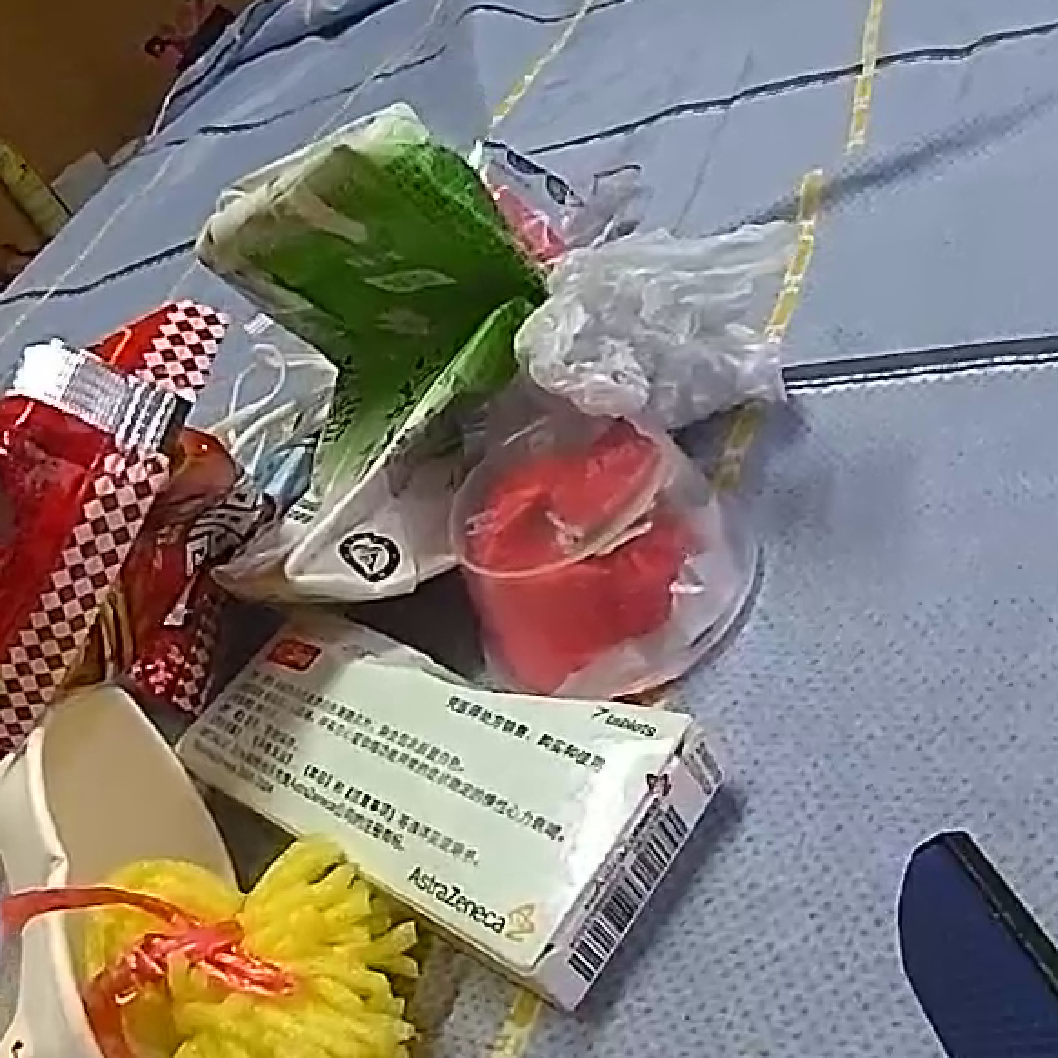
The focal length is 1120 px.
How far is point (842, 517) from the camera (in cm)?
19.7
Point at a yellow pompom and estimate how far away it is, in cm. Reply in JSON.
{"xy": [297, 1026], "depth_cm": 13.9}
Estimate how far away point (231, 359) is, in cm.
39.6
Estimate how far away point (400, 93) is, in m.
0.537
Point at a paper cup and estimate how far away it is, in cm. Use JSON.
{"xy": [35, 1000], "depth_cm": 15.9}
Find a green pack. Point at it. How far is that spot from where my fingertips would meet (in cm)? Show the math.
Where the fingertips would meet: at (465, 843), depth: about 12.9 cm
Green pack: at (397, 280), depth: about 22.6 cm
Forward = object depth - fingertip depth = 22.6 - 12.9 = 9.7 cm
Right of the fingertips: about -1.3 cm
Down from the fingertips: about -8.9 cm
Straight-line distance = sqrt(forward^2 + right^2 + down^2) = sqrt(9.7^2 + (-1.3)^2 + (-8.9)^2) = 13.2 cm
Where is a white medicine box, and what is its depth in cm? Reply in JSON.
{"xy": [469, 808], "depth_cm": 16.4}
